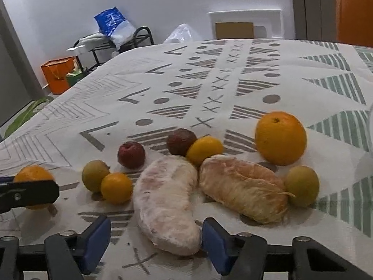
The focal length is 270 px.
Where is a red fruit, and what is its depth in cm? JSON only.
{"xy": [130, 155], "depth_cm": 23.1}
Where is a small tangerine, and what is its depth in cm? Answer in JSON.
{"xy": [116, 188], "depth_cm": 19.9}
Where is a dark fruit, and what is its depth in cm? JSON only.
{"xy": [180, 142], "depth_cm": 22.0}
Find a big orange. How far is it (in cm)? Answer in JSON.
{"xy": [280, 138], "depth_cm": 17.8}
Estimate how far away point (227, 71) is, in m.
0.32
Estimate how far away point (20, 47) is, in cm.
226.0
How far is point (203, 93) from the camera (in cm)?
30.2
